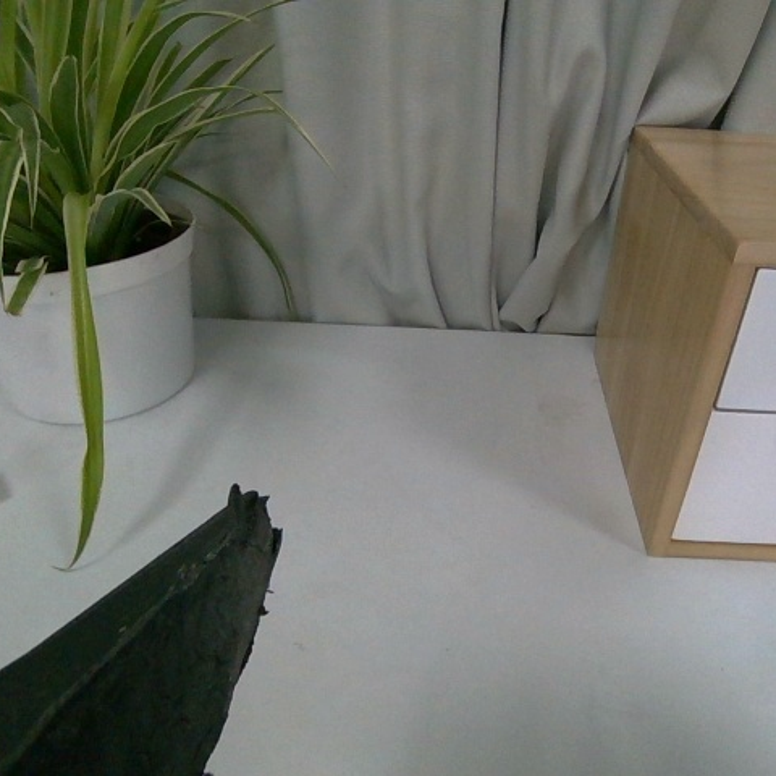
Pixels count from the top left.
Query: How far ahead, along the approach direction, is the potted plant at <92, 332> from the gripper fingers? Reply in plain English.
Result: The potted plant at <92, 332> lies ahead of the gripper tips, along the gripper axis, by 255 millimeters.
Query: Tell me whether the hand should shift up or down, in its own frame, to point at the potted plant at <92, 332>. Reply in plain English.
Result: In the gripper's own frame, pointing straight at the potted plant at <92, 332> requires the gripper to move down.
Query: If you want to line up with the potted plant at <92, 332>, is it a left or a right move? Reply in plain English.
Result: The potted plant at <92, 332> lies to the gripper's left.
